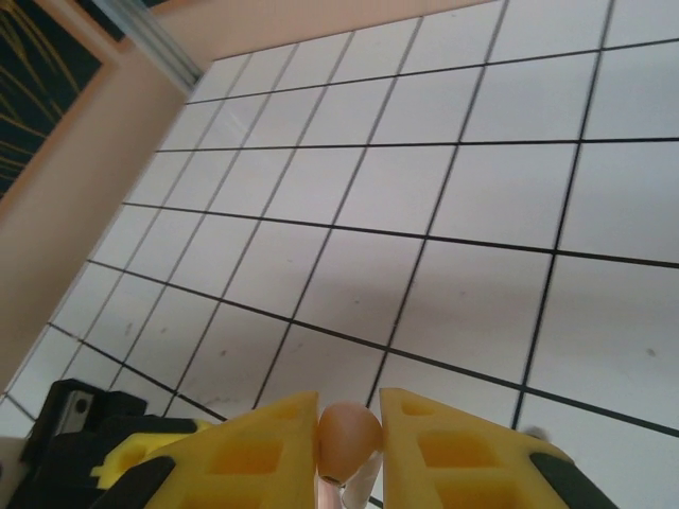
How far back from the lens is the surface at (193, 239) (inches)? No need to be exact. 20 in
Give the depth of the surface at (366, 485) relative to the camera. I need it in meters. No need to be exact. 0.10 m
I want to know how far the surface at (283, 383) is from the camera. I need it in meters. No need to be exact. 0.35 m
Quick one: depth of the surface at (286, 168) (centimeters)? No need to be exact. 49 cm
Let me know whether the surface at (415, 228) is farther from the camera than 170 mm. yes
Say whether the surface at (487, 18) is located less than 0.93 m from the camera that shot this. yes
